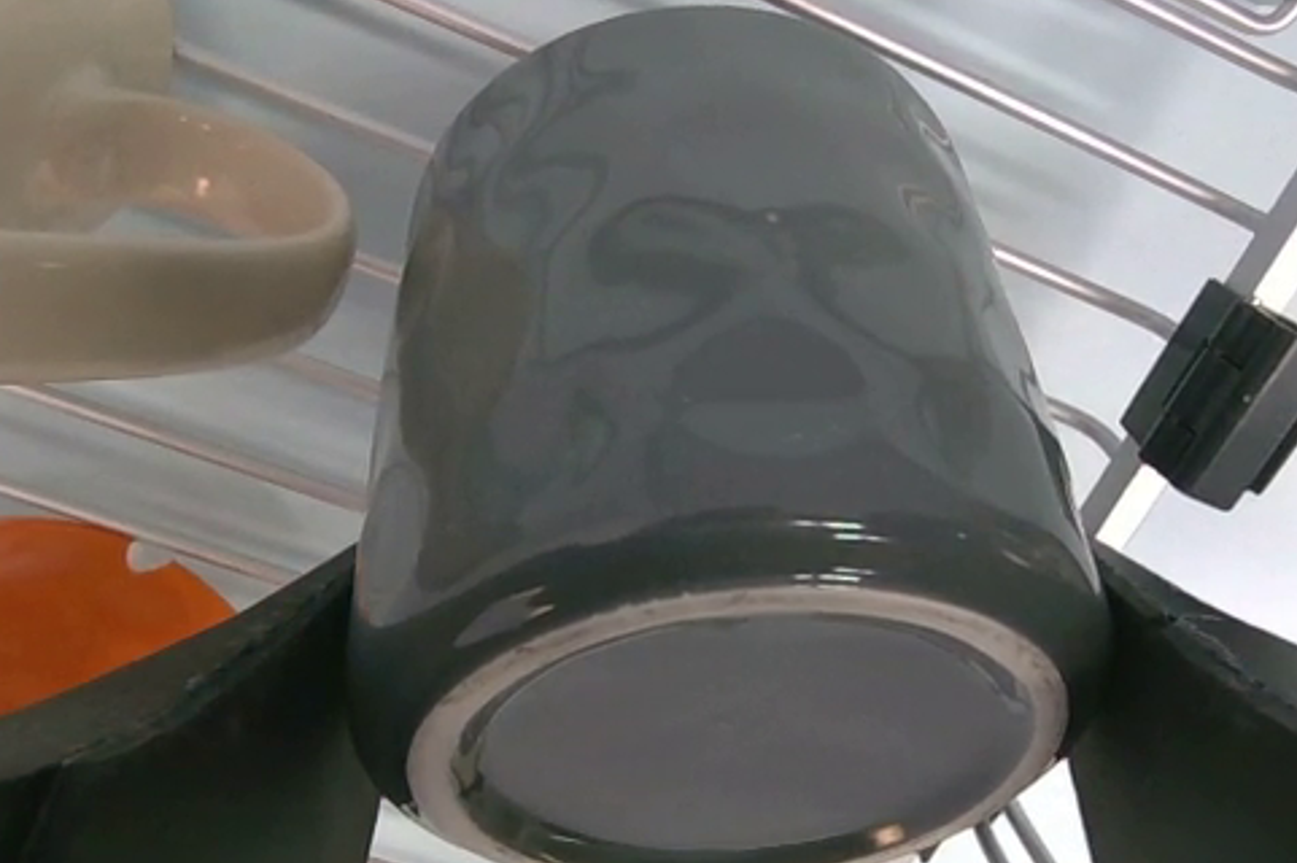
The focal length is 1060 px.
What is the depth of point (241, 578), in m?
0.26
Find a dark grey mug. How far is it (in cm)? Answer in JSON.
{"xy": [732, 605], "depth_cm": 9.1}
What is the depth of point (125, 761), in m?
0.08
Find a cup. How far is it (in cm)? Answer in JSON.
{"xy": [25, 120], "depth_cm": 14.2}
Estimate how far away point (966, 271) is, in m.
0.12
